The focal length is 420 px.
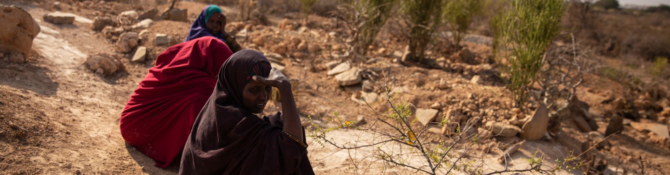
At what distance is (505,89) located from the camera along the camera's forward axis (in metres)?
5.48

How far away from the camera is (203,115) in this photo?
2.31 meters

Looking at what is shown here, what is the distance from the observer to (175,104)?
9.88ft

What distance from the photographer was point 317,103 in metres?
5.17

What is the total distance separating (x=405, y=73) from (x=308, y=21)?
4652mm

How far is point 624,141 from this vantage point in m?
5.78

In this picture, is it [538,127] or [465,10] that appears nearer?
[538,127]

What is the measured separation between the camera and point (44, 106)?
135 inches

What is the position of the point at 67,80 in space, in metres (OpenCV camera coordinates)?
(-2.77, -0.08, 4.34)

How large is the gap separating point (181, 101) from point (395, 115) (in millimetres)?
1566

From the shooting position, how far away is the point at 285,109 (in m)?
2.07

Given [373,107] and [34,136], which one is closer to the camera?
[34,136]

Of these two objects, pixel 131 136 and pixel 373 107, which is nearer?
pixel 131 136

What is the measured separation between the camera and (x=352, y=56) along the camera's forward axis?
634cm

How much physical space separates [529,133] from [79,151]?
13.4 ft

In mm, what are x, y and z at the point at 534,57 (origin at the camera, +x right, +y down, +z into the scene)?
(2252, -336, 4715)

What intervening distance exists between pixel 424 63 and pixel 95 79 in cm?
482

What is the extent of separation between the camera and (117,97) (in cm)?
424

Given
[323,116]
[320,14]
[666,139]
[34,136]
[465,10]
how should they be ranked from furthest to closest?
[320,14], [465,10], [666,139], [323,116], [34,136]

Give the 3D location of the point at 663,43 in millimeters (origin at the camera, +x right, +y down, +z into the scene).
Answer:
(11436, -1538, 14555)

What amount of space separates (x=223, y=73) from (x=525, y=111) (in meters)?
3.76

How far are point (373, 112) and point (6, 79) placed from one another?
143 inches

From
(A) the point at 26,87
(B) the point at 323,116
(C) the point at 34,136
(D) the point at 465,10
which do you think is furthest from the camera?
(D) the point at 465,10
